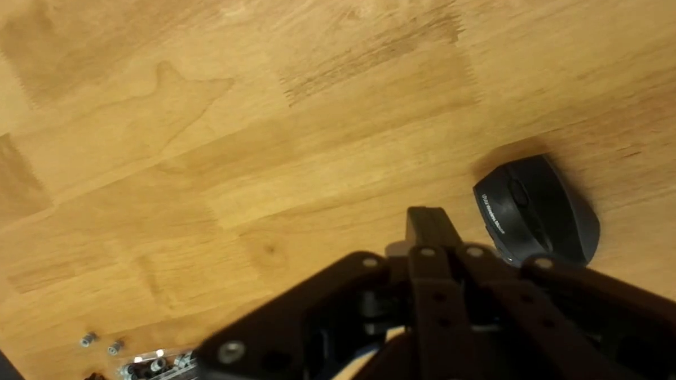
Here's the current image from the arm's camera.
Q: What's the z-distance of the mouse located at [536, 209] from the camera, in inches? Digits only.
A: 11
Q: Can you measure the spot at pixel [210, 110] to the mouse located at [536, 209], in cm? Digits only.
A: 26
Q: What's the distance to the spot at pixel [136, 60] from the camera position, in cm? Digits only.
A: 34
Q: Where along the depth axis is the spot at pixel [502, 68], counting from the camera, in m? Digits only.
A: 0.28
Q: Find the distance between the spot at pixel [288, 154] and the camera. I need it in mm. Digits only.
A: 339
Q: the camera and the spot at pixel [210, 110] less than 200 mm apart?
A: No
